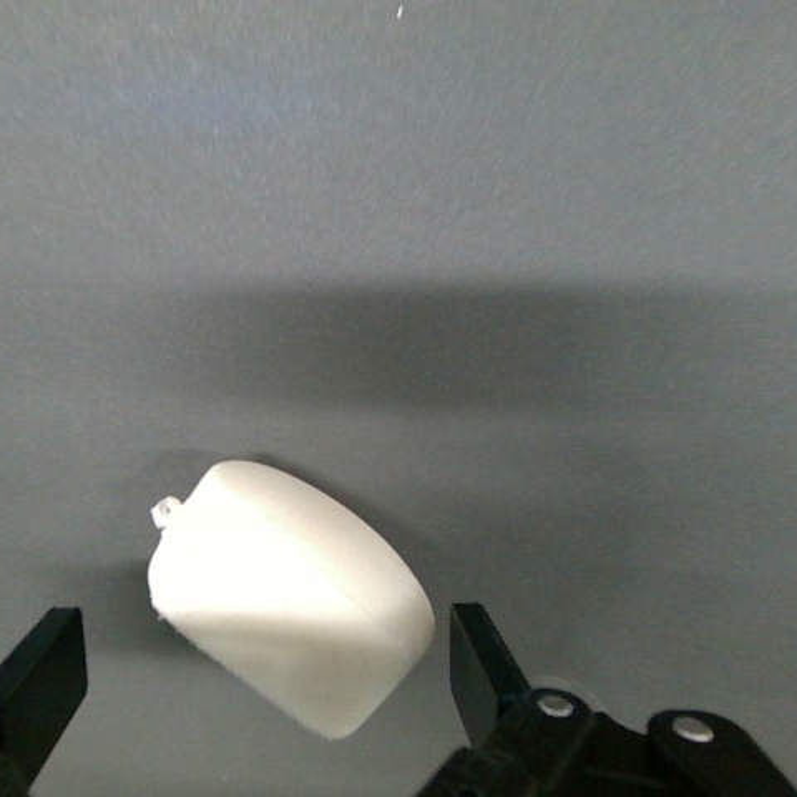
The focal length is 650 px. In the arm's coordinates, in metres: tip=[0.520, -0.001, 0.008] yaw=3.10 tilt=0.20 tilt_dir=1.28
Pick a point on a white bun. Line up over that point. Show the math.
White bun: at (291, 600)
Going straight down, the gripper lands at: (270, 648)
Gap right in the picture ~ 0.008 m
Gap up in the picture ~ 0.028 m
Picture right, in the arm's axes = (cos(yaw), sin(yaw)) = (cos(3.10), sin(3.10)) = (-0.999, 0.042)
Picture up, in the arm's axes = (-sin(yaw), cos(yaw)) = (-0.042, -0.999)
Move = gap right * picture right + gap up * picture up = 0.008 * (-0.999, 0.042) + 0.028 * (-0.042, -0.999) = (-0.009, -0.028) m
Goal = tip + move = (0.520, -0.001) + (-0.009, -0.028) = (0.511, -0.029) m
Length of the move = sqrt((-0.009)**2 + (-0.028)**2) = 0.029 m
Lined up before moving (within 0.02 m)? 0.029 >= 0.02, so no
